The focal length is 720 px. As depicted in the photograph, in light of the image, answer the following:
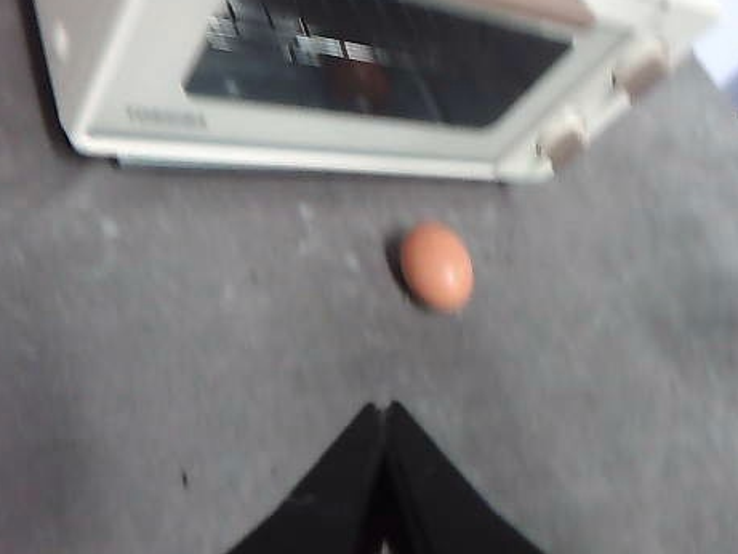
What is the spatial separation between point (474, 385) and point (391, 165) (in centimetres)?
15.4

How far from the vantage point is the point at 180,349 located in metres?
0.37

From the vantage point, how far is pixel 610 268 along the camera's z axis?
24.39 inches

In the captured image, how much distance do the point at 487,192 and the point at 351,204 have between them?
5.64 inches

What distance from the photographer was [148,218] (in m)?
0.40

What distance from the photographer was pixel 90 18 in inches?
12.78

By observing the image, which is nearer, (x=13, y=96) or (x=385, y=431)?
(x=385, y=431)

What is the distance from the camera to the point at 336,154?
0.46 meters

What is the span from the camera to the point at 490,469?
1.413ft

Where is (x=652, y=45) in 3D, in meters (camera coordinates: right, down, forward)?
(0.180, -0.147, 0.455)

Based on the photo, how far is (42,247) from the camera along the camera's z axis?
357 millimetres

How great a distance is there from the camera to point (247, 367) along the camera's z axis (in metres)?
0.38

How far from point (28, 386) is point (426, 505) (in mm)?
280

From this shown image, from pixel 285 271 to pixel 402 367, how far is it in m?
0.09

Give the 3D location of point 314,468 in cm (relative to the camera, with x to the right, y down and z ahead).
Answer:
(-0.7, 2.6, 9.9)

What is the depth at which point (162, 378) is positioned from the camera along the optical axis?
35.3 cm

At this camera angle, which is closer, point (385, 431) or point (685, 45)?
point (385, 431)

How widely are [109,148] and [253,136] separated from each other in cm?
7.8

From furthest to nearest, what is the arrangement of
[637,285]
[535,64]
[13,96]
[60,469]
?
1. [637,285]
2. [535,64]
3. [13,96]
4. [60,469]

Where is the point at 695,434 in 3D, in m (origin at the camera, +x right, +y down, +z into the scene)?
(0.249, 0.120, 0.556)

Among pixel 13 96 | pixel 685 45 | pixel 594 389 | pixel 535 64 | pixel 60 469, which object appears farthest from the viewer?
pixel 594 389

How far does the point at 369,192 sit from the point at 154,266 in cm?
17.6

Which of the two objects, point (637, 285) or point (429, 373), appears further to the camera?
point (637, 285)
